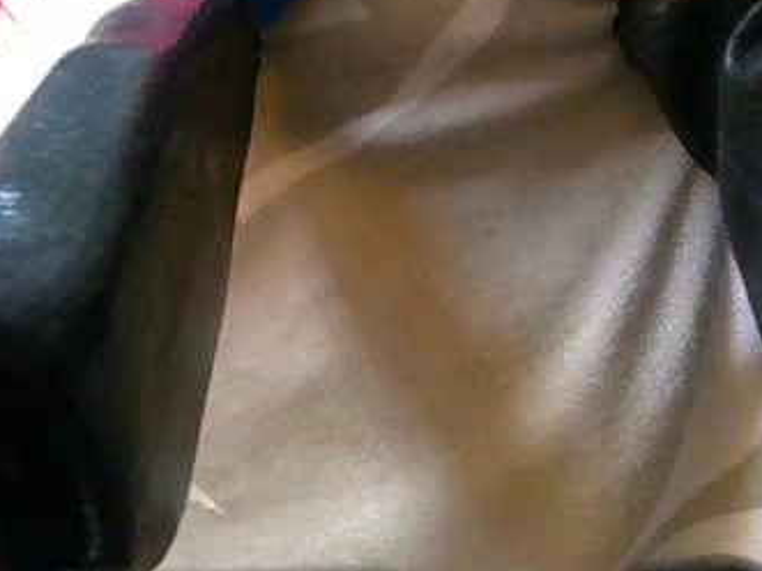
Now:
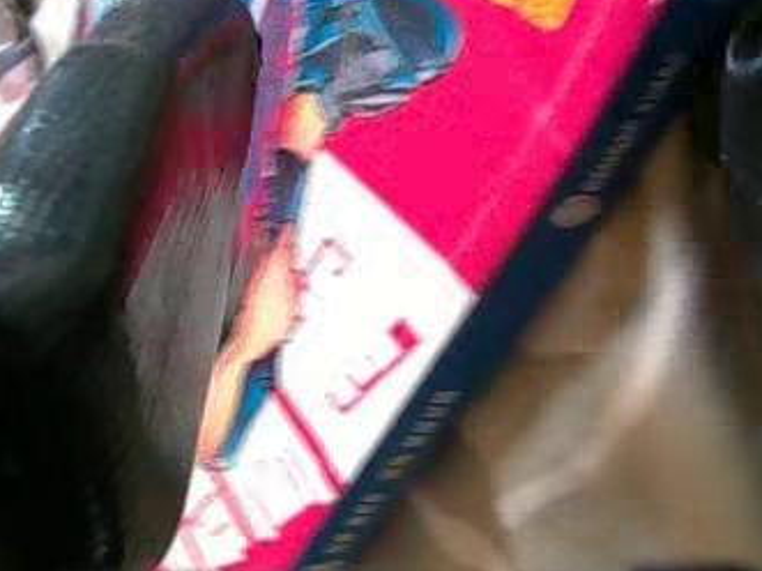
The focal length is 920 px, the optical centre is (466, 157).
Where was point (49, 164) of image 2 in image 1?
on the gripper
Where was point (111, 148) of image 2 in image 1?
on the gripper
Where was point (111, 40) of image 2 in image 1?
on the gripper
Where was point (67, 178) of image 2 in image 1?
on the gripper
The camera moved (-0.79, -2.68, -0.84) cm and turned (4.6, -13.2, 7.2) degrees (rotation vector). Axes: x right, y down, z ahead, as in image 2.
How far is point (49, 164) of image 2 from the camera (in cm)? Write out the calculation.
Same point in image 1: it moves with the camera, so can't triangulate
Estimated depth ≈ 5.9 cm
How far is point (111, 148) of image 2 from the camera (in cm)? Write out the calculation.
Same point in image 1: it moves with the camera, so can't triangulate
Estimated depth ≈ 6.0 cm
